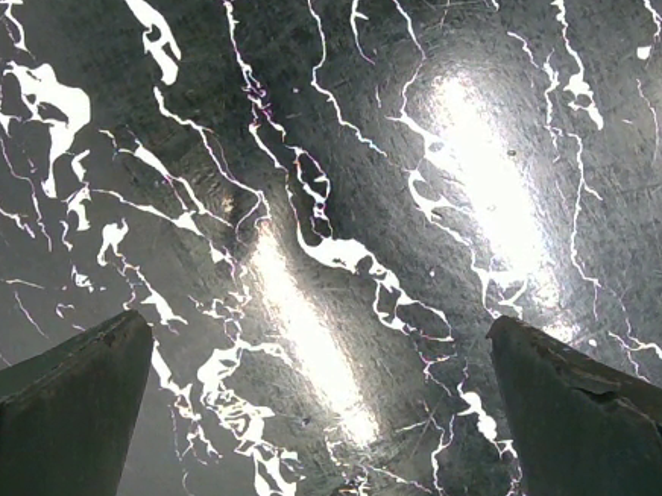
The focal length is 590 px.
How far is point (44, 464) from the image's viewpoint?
9.4 centimetres

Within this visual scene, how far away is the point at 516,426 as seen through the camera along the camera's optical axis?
0.13 meters

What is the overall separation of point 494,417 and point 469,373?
0.03 meters

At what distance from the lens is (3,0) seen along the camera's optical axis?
9.69 inches

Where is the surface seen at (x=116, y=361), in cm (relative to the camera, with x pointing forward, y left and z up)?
(12.5, 4.6, -2.4)

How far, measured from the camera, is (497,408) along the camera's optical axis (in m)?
0.29

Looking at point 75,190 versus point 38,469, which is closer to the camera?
point 38,469

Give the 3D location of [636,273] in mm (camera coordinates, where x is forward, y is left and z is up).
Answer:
(275, -143, -12)

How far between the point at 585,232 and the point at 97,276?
225 mm

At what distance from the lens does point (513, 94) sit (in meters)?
0.26

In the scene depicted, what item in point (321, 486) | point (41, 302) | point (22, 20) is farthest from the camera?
point (321, 486)

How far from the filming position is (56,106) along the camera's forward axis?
256mm

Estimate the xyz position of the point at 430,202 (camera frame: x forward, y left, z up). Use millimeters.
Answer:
(267, -45, 20)

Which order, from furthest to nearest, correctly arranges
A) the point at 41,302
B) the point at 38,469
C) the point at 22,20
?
the point at 41,302
the point at 22,20
the point at 38,469

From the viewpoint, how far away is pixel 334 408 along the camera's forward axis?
0.944 feet

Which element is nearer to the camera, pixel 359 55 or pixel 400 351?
pixel 359 55

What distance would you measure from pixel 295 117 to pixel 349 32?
43mm

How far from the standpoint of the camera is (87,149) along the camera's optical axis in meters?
0.26

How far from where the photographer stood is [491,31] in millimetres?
252

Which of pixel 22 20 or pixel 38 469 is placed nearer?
pixel 38 469

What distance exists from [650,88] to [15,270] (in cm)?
29.6

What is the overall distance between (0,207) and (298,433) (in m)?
0.17

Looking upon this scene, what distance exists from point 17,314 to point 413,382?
0.624 ft
